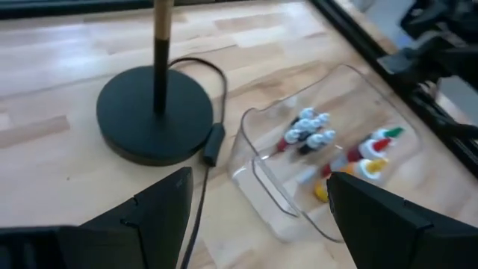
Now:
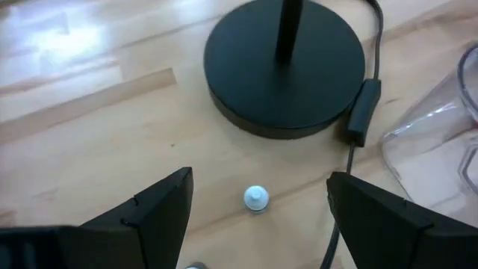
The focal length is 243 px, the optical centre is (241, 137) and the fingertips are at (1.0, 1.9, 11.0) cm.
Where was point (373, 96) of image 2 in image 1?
[219, 133]
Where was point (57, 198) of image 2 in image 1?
out of view
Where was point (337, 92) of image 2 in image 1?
[196, 131]
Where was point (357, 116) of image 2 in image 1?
[209, 146]
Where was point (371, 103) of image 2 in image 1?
[219, 138]
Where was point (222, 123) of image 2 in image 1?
[113, 158]
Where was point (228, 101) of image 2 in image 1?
[117, 140]
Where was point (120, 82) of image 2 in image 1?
[12, 128]
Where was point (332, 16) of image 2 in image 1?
[190, 81]
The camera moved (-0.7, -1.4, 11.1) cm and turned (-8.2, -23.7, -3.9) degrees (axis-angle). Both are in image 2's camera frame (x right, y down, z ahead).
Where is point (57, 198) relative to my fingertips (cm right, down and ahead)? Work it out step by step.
Same point in image 1: out of view, so can't triangulate
Estimated depth ≈ 21.8 cm
Right of the camera ≈ -16.7 cm
Down from the camera ≈ 5.6 cm
From the fingertips = (right, down, depth) − fingertips = (-16.7, 5.6, 21.8) − (1.0, 1.9, 11.0) = (-17.7, 3.7, 10.8) cm
Between the fingers? no
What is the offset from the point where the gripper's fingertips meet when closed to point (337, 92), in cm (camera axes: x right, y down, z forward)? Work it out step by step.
Same point in image 1: (196, 131)
Lens distortion: small
Corrected for the turn = (196, 131) rotated by (8.2, 23.7, 3.9) degrees = (300, 95)
Disparity in x = 300 − 337 = -37 px
Pixels from centre = 300 − 241 = 59 px
Depth = (focal length × move right − pixels from centre × move ahead) / disparity = (243 × (-0.7) − 59 × 11.1) / (-37) = (-170.1 − 654.9) / (-37) = -825 / (-37) = 22.3 cm
Right of the camera = (x − centre x) × depth / focal length = (337 − 241) × 22.3 / 243 = 8.8 cm
Down from the camera = (y − centre y) × depth / focal length = (92 − 137) × 22.3 / 243 = -4.1 cm
From the fingertips = (right, down, depth) − fingertips = (8.8, -4.1, 22.3) − (1.0, 1.9, 11.0) = (7.8, -6.0, 11.3) cm
Between the fingers? no
